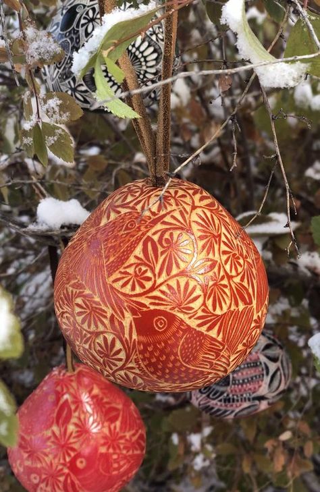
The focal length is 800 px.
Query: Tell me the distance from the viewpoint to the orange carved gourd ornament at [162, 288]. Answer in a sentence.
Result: It's about 338 millimetres away.
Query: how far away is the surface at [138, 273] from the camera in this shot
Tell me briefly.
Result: 339 millimetres from the camera.
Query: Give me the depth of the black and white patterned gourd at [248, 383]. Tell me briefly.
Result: 481 millimetres, roughly.
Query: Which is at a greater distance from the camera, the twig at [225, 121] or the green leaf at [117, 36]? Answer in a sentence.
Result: The twig lies farther out.
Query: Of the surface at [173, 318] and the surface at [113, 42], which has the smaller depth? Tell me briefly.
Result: The surface at [113, 42], by the look of it.
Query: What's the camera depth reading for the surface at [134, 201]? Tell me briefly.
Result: Depth: 354 millimetres.
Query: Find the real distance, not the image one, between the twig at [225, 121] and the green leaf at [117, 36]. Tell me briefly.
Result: ~77 millimetres
